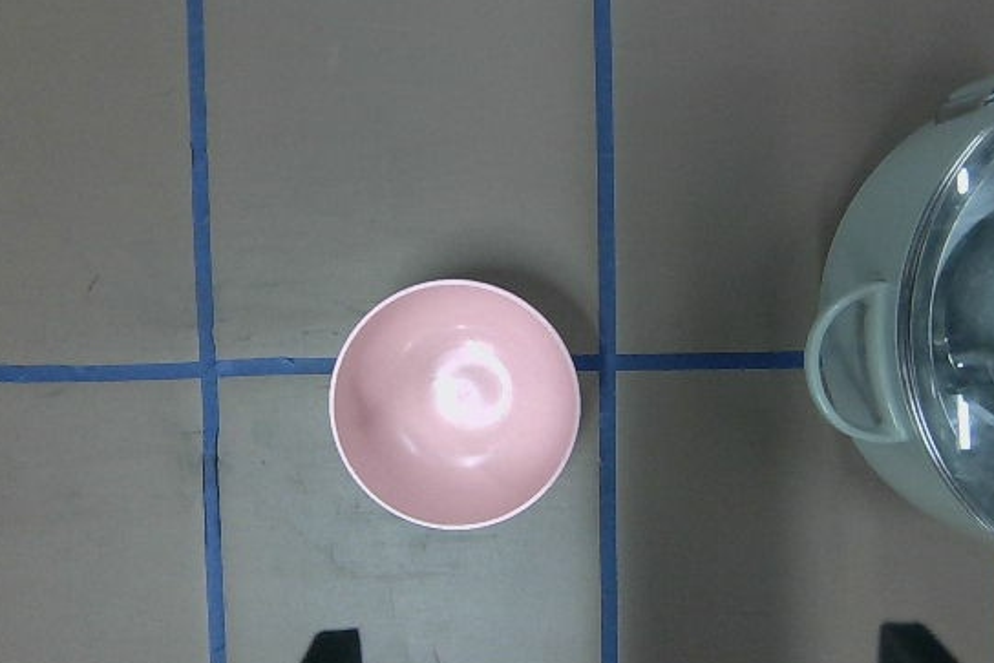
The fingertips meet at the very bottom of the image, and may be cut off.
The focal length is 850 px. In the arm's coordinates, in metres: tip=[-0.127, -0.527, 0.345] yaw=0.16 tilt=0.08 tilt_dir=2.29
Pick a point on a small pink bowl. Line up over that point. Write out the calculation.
Small pink bowl: pixel (455, 386)
Spot straight below the gripper: (592, 414)
Gap right in the picture ≈ -0.081 m
Gap up in the picture ≈ 0.018 m
Picture right, in the arm's axes = (cos(yaw), sin(yaw)) = (cos(0.16), sin(0.16)) = (0.987, 0.159)
Picture up, in the arm's axes = (-sin(yaw), cos(yaw)) = (-0.159, 0.987)
Move = gap right × picture right + gap up × picture up = -0.081 × (0.987, 0.159) + 0.018 × (-0.159, 0.987) = (-0.083, 0.005) m
Target = tip + move = (-0.127, -0.527) + (-0.083, 0.005) = (-0.210, -0.522) m
Distance to move = √((-0.083)² + 0.005²) = 0.083 m
Lined up before the move (within 0.02 m)? 0.083 ≥ 0.02, so no
